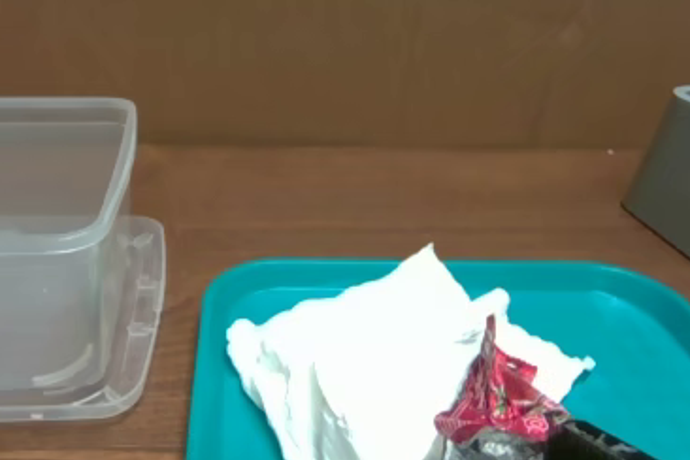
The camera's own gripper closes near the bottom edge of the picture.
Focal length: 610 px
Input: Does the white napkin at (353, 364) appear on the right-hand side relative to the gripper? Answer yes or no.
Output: Yes.
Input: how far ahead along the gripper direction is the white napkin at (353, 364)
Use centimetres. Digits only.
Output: 18.0
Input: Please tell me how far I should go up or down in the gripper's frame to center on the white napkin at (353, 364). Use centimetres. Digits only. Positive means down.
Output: 12.8
